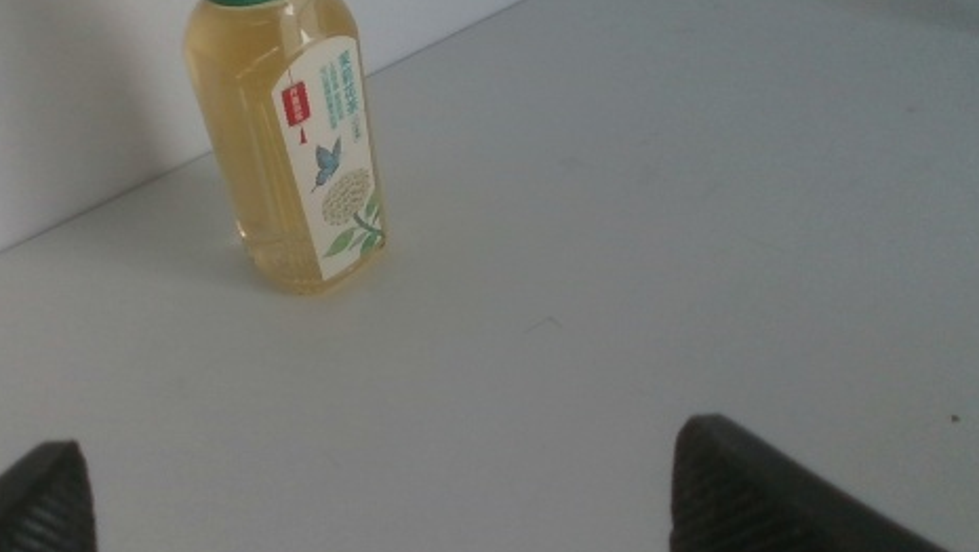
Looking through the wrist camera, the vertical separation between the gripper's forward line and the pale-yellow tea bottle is 0.017 meters up.
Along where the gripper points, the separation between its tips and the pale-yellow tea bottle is 0.257 meters.
